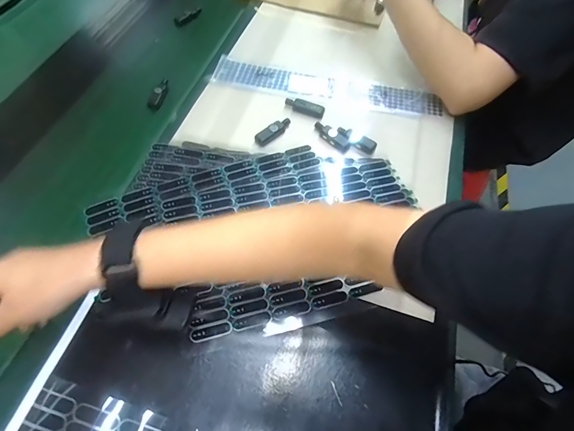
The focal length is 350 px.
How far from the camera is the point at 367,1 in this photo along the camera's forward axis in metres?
0.680

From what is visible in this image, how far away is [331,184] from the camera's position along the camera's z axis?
1.412 feet

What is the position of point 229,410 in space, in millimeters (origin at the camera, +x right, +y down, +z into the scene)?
(-52, 176, 313)

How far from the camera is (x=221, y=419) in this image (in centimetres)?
30.8

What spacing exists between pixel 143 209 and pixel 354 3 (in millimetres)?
573

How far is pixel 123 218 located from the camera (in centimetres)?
39.8

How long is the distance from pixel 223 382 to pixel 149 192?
230 millimetres

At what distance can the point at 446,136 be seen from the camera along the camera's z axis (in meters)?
0.497

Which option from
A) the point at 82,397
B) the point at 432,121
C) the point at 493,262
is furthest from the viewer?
the point at 432,121

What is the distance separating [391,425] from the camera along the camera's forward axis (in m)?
0.314

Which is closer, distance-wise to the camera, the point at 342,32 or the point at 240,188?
the point at 240,188

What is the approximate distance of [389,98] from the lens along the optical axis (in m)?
0.535

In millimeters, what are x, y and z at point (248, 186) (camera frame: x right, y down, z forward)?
(-48, -36, 426)

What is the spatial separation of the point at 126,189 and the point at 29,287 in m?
0.193

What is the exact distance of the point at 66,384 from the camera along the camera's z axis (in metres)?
0.310

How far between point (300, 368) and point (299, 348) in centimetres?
1.8

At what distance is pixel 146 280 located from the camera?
255 millimetres

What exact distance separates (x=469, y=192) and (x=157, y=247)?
2.679 feet

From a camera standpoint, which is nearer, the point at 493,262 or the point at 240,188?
the point at 493,262

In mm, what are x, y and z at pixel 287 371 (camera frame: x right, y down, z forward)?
(1, 149, 333)

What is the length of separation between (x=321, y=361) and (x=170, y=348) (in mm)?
146

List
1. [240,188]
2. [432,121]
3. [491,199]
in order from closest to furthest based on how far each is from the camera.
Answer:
1. [240,188]
2. [432,121]
3. [491,199]

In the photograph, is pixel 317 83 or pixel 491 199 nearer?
pixel 317 83
